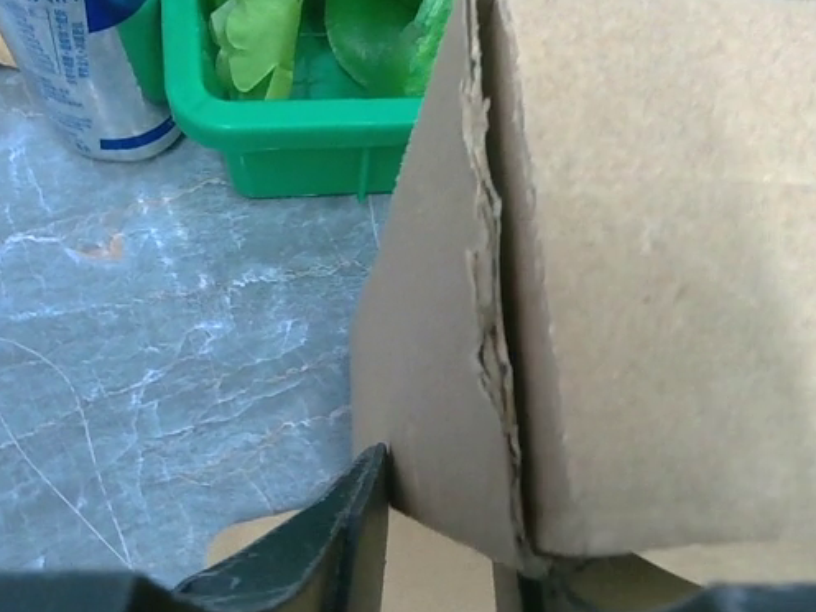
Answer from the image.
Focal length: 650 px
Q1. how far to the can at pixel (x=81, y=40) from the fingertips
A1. About 174 mm.

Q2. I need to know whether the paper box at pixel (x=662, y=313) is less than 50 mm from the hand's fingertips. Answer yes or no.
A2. No.

